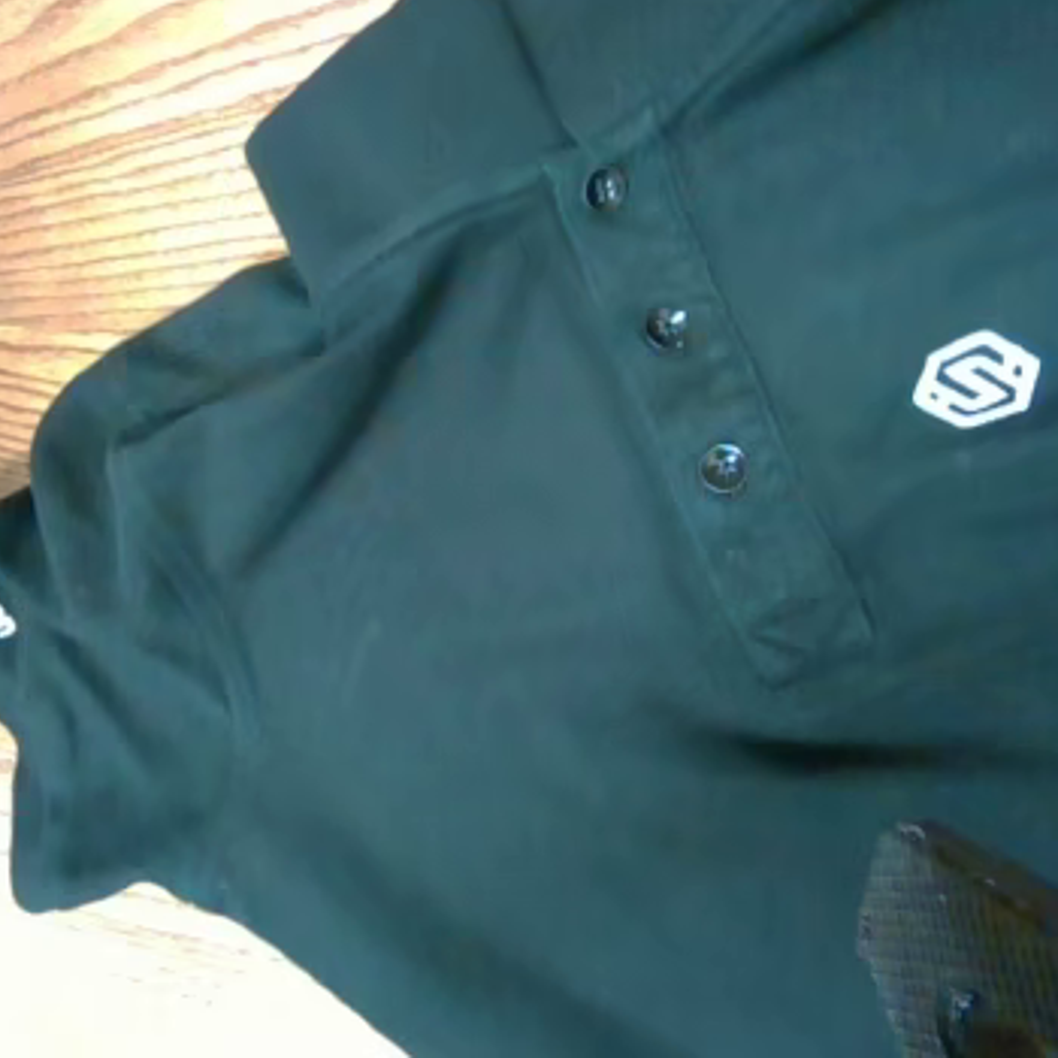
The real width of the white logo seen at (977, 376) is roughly 0.021 m.
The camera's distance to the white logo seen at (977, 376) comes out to 0.205 m.
